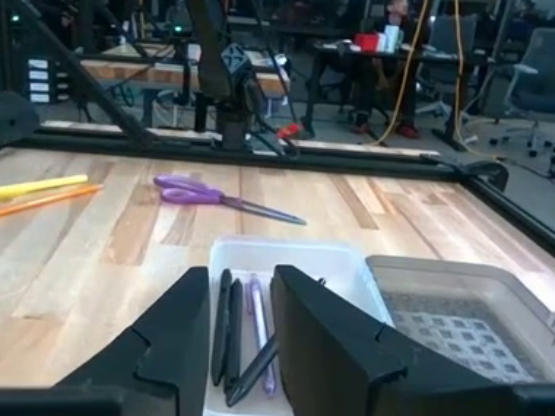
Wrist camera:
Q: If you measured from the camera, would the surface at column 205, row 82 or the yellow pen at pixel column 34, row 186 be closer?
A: yellow pen at pixel column 34, row 186
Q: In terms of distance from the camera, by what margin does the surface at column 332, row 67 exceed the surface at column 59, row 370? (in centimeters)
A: 339.0
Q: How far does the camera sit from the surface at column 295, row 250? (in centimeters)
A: 44.1
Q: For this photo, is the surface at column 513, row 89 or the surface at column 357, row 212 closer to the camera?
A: surface at column 357, row 212
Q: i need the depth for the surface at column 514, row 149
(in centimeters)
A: 396.1
